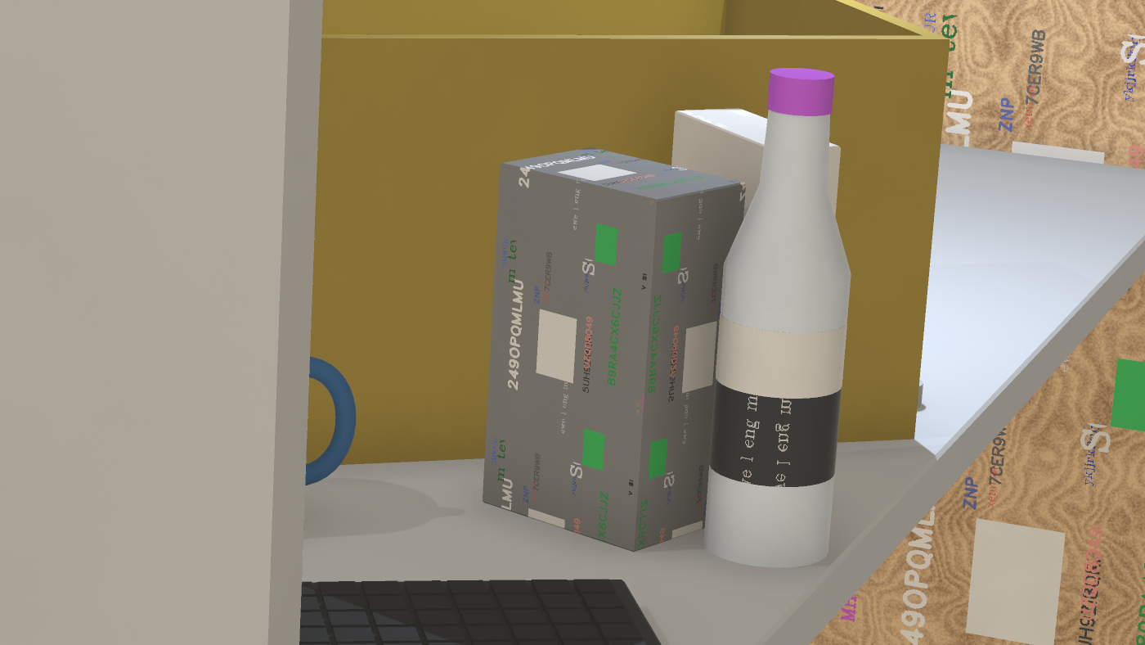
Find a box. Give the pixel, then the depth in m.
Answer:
(606, 343), 1.440 m

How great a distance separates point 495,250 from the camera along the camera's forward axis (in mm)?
1553

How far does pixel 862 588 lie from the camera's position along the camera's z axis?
259.3 centimetres

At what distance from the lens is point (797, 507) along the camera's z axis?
1435mm

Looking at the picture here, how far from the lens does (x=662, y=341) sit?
1.432 meters

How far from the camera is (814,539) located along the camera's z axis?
4.745 feet

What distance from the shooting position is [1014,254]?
2110mm

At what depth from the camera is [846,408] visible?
1.642 m

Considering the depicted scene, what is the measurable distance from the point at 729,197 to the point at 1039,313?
55.2cm

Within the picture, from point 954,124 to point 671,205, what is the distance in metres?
1.098

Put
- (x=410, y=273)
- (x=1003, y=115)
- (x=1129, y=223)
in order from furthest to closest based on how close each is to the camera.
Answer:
(x=1003, y=115)
(x=1129, y=223)
(x=410, y=273)

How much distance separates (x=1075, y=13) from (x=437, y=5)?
0.776m

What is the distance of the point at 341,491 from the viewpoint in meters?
1.515

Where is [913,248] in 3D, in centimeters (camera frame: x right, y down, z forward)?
(18.2, -4.0, 163.0)

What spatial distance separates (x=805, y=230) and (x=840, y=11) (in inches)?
13.12

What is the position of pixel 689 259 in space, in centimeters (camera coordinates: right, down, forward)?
(5.5, -3.0, 143.5)

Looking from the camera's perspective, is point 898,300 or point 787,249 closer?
point 787,249

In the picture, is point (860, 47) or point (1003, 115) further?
point (1003, 115)
